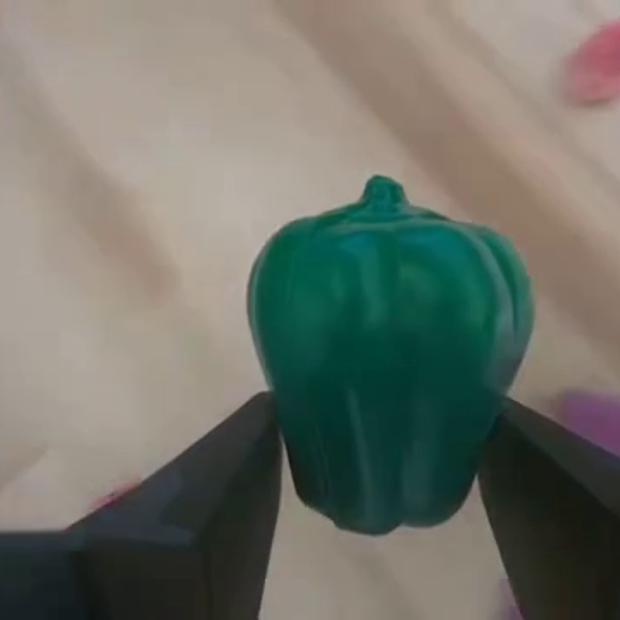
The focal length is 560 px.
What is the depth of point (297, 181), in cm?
23.6
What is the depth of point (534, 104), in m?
0.221
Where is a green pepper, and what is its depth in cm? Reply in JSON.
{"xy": [390, 300], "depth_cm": 7.8}
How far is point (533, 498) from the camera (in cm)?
8.0
